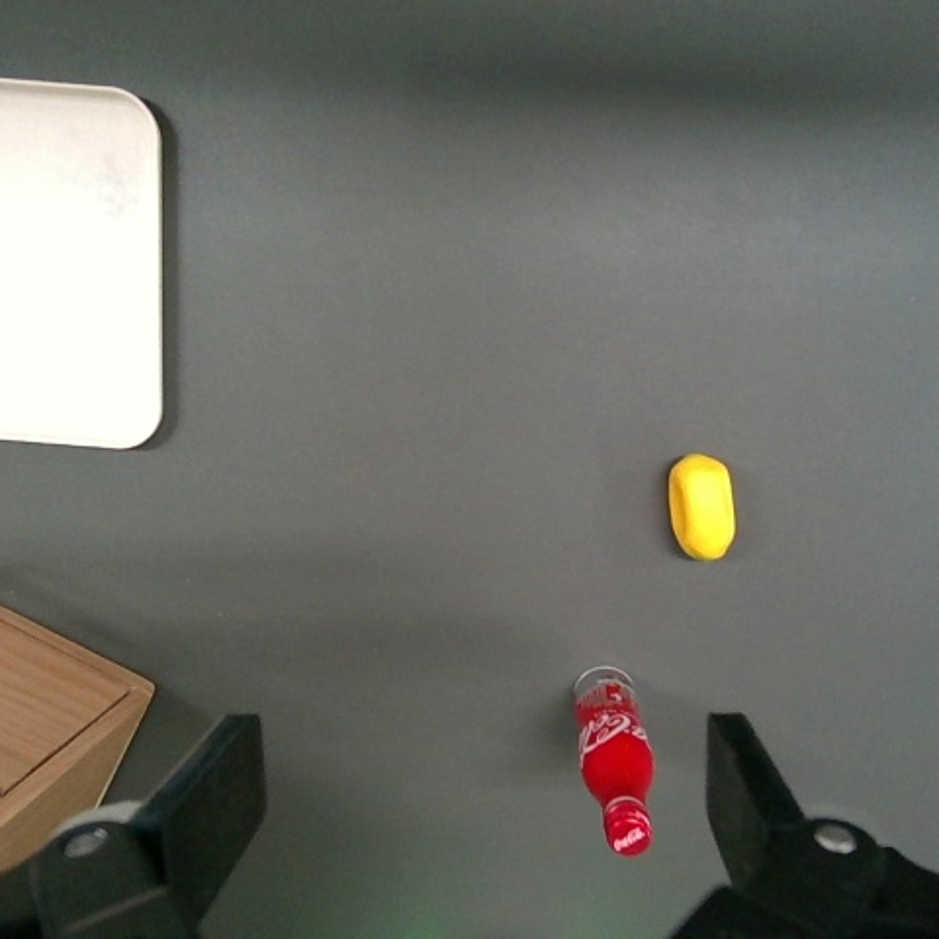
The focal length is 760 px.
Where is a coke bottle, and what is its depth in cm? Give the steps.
Location: (611, 763)
Opposite edges: (579, 765), (653, 758)
Apparent span = sqrt((653 - 579)^2 + (765 - 758)^2) = 74 px
Real span: about 5.1 cm
Distance = focal length * real span / apparent span = 760 * 5.1 / 74 = 52.4 cm
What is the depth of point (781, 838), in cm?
9.9
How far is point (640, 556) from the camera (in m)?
0.616
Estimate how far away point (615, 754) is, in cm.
51.0
